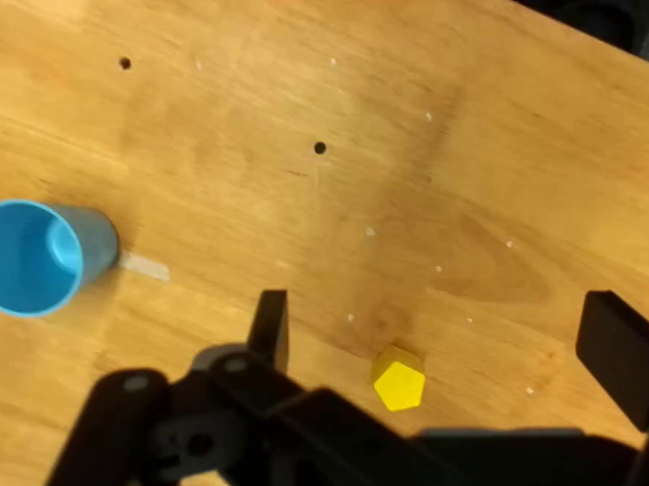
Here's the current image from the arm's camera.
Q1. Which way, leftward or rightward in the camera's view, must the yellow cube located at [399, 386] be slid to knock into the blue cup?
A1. leftward

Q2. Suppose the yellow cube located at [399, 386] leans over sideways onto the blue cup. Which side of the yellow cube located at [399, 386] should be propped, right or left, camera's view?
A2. left

